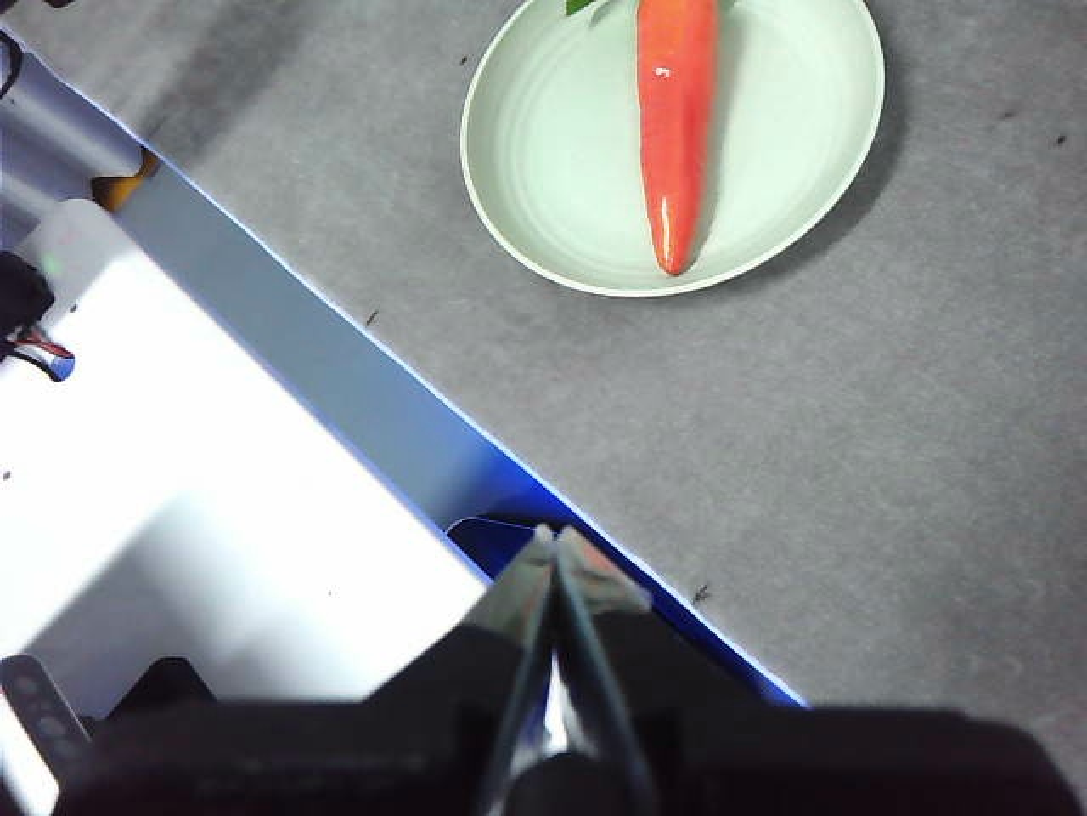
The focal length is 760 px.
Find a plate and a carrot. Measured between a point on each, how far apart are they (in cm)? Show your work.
Plate: pixel (561, 153), depth: about 39.7 cm
Carrot: pixel (675, 128), depth: about 35.5 cm
Gap across the image: about 5.2 cm
Depth gap = 39.7 - 35.5 = 4.2 cm
Total distance = sqrt(gap across the image^2 + depth gap^2) = sqrt(5.2^2 + 4.2^2) = 6.7 cm
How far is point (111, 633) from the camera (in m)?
0.394
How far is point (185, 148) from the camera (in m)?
0.474
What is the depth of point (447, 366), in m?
0.382
